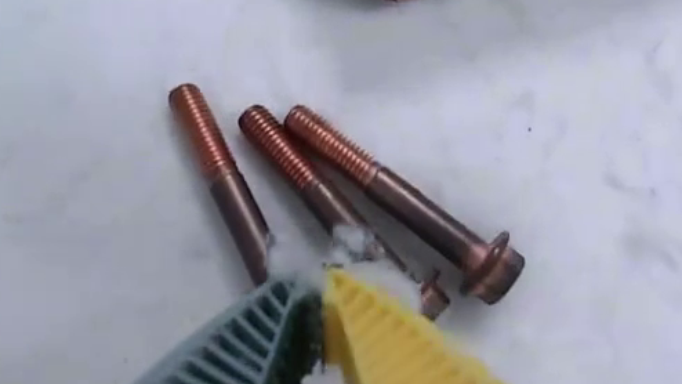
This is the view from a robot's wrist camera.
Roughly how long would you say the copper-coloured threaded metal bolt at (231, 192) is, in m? 0.056 m.
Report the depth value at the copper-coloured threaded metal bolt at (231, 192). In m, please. 0.164 m.
